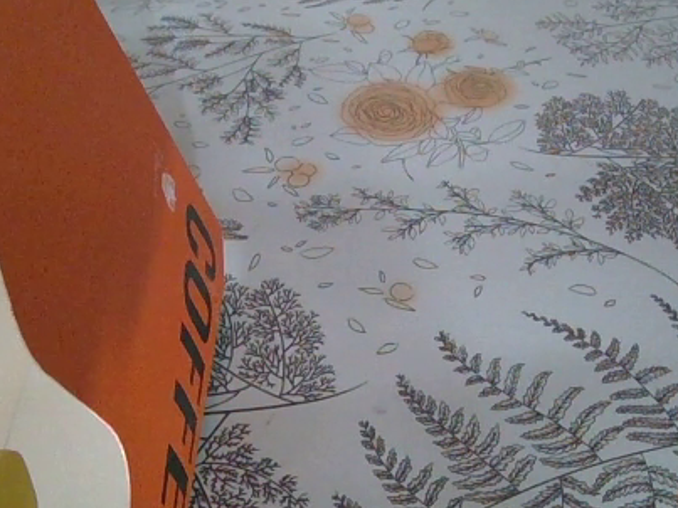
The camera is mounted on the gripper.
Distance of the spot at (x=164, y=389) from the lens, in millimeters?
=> 142 millimeters
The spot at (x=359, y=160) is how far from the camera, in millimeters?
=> 252 millimeters
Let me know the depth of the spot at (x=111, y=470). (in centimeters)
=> 17.2 centimeters
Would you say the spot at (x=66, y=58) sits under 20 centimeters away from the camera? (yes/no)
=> yes
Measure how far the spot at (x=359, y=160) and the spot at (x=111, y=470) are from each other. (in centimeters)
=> 13.9 centimeters
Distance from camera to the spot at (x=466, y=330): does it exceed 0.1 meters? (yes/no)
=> yes
